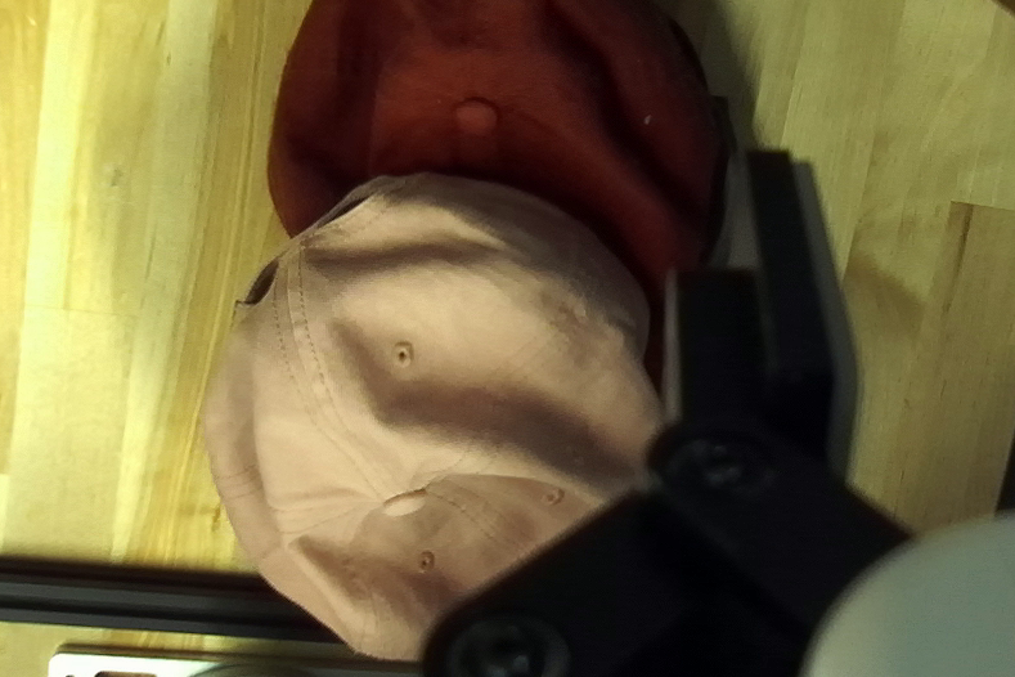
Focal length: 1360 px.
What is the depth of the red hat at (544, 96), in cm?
52.6
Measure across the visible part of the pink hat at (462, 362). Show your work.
True span ≈ 18.0 cm
Edge pixels: (238, 537), (607, 251)
Span in the image = √((607 − 238)² + (537 − 251)²) = 467 px
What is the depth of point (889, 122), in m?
0.646
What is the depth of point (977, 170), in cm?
66.1
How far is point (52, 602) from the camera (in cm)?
61.1
